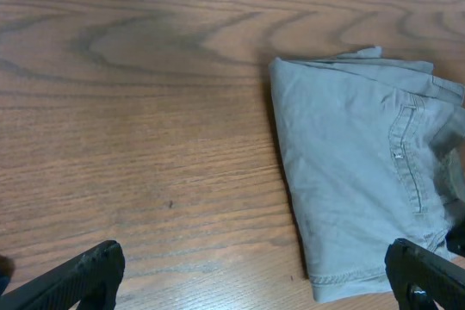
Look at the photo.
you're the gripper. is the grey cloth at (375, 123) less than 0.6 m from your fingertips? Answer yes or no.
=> Yes
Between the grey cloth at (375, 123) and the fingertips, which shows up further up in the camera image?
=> The grey cloth at (375, 123)
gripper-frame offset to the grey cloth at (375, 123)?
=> 0.157 m to the right, 0.052 m down and 0.278 m forward
